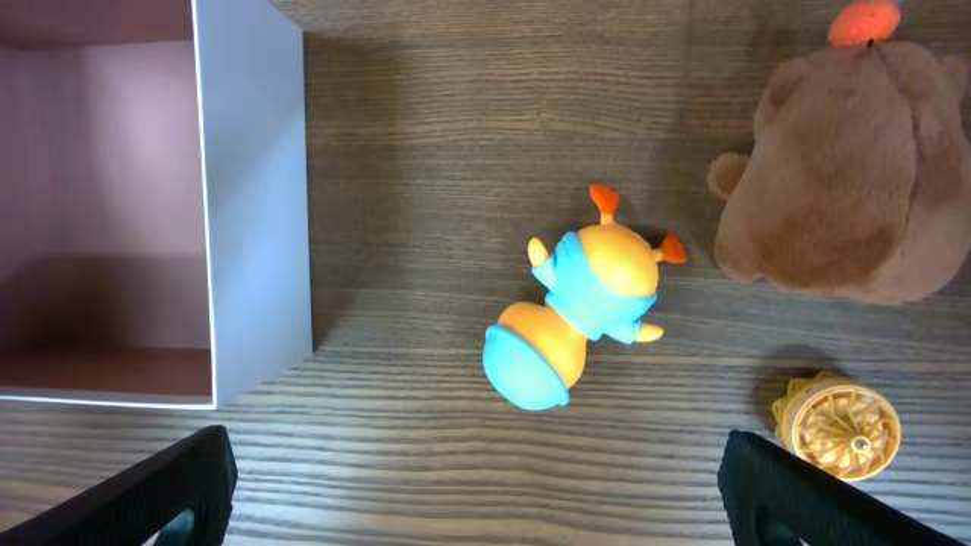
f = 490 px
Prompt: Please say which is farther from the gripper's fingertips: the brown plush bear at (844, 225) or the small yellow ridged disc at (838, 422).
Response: the small yellow ridged disc

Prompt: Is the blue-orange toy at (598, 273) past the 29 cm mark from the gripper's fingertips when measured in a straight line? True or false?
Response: false

